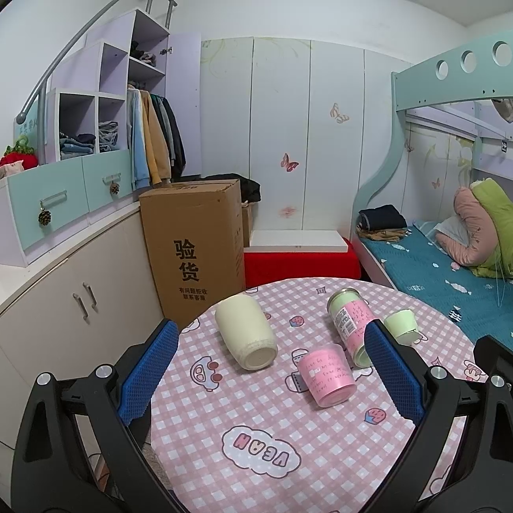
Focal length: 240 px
Query: Imagine someone sliding the small green cup at (401, 326) over to the cream cup at (246, 332). Right or left, in the image?
Result: Left.
Query: relative to the cardboard box at (194, 245), is the small green cup at (401, 326) left or right in the picture?
Result: Right.
Query: The cardboard box at (194, 245) is the goal; which way does the pink cup at (326, 373) move relative to the camera: farther or closer?
Result: Farther.
